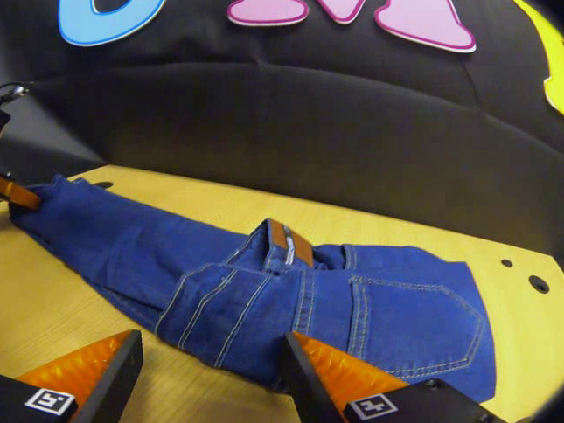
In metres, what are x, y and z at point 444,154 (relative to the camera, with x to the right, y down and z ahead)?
(0.250, -0.095, 0.364)

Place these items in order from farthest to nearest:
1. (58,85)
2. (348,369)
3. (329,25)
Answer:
(58,85), (329,25), (348,369)

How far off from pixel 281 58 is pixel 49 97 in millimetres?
550

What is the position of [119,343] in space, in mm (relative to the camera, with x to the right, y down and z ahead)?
(-78, 78, 111)

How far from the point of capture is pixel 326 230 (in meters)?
0.40

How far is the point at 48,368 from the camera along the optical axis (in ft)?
0.22

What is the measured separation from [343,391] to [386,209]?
40.1 centimetres

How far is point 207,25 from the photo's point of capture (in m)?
0.33

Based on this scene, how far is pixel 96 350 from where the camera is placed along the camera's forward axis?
9.8 centimetres

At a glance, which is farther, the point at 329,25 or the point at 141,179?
the point at 141,179

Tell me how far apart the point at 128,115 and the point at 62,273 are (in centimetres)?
37.6

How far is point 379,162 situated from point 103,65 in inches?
20.58

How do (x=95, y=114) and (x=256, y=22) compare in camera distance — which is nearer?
(x=256, y=22)

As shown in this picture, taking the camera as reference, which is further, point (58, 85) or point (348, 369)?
point (58, 85)

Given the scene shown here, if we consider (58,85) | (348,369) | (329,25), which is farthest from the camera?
(58,85)

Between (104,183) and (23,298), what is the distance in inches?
13.53

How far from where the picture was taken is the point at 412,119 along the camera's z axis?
1.154ft

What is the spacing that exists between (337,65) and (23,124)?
72.6cm

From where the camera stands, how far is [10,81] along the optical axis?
16.16 inches

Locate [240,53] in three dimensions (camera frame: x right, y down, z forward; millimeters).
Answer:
(-45, -261, 349)

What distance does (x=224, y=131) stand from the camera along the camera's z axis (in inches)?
17.29

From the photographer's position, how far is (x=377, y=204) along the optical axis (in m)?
0.45

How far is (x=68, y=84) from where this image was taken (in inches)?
16.45
